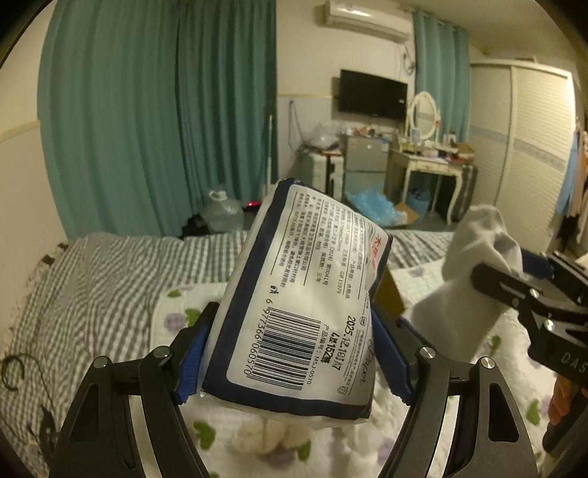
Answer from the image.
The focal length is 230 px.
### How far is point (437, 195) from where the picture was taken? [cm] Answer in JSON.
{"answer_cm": 223.1}

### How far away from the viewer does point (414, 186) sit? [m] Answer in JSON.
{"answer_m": 2.136}

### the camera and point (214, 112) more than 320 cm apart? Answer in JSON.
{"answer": false}

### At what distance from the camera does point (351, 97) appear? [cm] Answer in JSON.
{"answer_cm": 175.6}

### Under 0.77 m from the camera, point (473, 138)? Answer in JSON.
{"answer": false}

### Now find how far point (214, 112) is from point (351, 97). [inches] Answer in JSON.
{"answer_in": 49.4}

